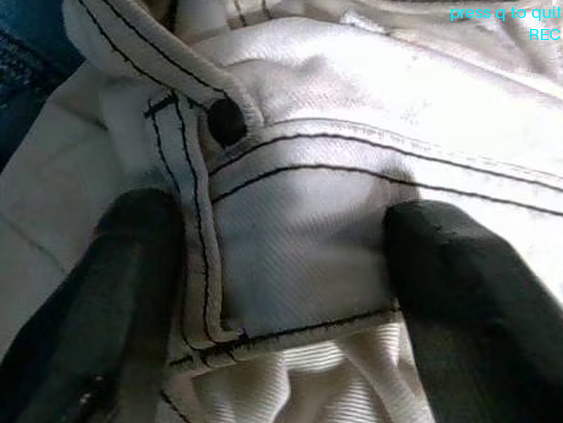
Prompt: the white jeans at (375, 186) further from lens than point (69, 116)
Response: no

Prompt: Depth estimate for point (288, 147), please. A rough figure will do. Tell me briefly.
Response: The distance between the lens and point (288, 147) is 4 inches.

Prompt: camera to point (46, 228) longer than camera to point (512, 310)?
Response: yes

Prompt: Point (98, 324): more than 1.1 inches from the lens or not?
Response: yes

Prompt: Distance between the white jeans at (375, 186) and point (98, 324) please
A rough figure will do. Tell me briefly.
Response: The segment joining the white jeans at (375, 186) and point (98, 324) has a length of 2 inches.

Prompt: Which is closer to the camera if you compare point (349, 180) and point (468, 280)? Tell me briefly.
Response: Comparing point (349, 180) and point (468, 280), the smaller distance from the camera belongs to point (468, 280).

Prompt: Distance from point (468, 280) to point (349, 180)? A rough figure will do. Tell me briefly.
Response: The estimated distance from point (468, 280) to point (349, 180) is 1 inch.

